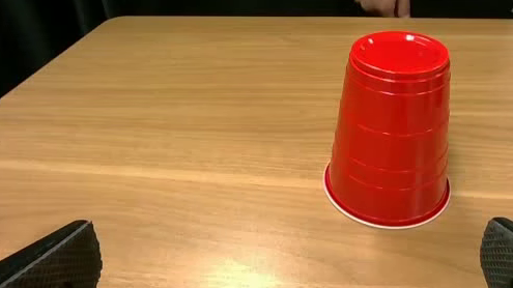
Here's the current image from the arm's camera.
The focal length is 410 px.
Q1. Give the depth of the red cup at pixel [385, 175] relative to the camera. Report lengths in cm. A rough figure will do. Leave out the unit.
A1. 26

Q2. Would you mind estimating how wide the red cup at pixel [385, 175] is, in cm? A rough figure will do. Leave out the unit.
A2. 7

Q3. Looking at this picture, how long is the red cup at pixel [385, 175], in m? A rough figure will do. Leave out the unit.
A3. 0.13

